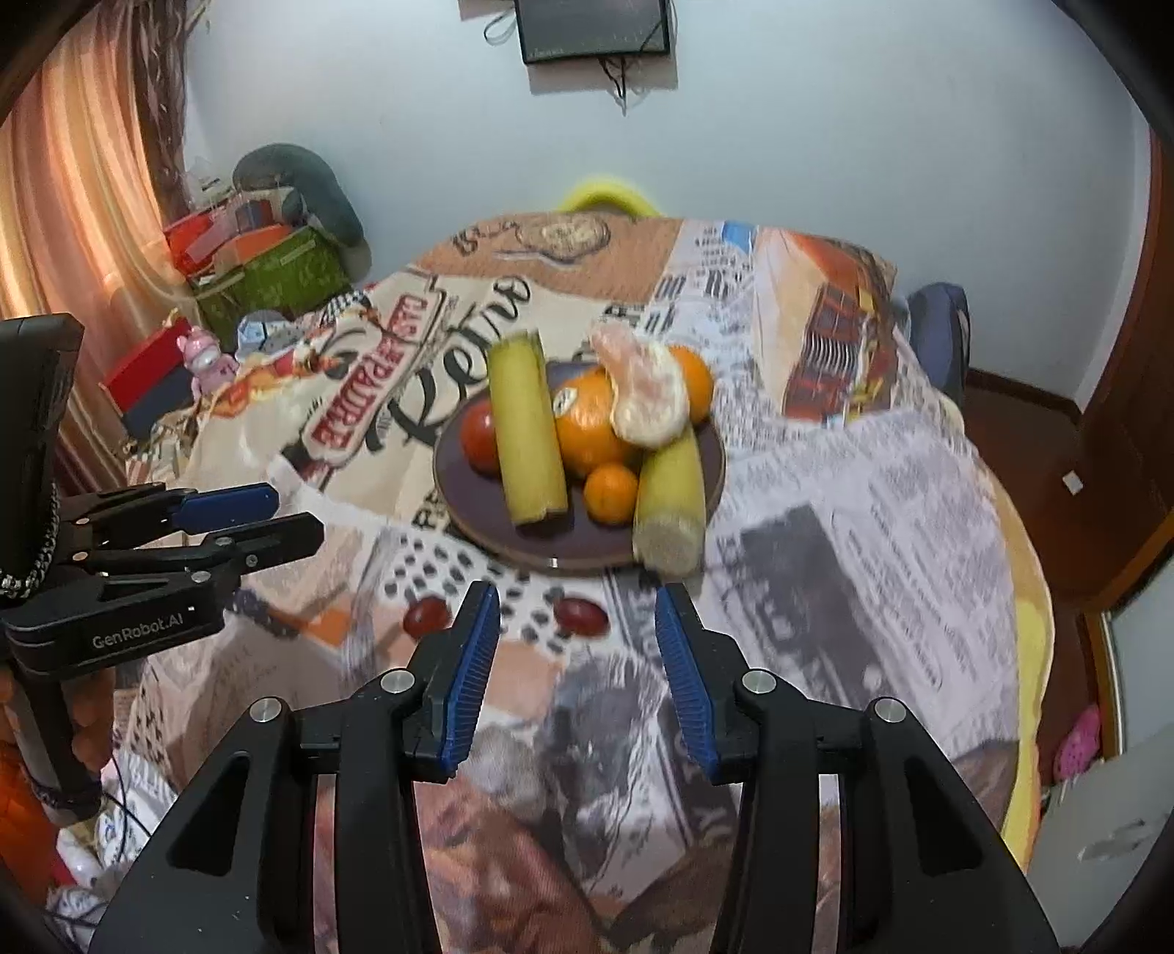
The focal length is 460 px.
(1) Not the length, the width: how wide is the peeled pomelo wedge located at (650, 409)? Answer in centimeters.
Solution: Close to 4.4 cm.
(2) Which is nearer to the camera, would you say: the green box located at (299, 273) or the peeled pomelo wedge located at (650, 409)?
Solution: The peeled pomelo wedge is closer.
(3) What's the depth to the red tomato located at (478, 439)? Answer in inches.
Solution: It's roughly 11.0 in from the lens.
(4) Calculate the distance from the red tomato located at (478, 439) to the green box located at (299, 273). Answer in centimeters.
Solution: About 146.7 cm apart.
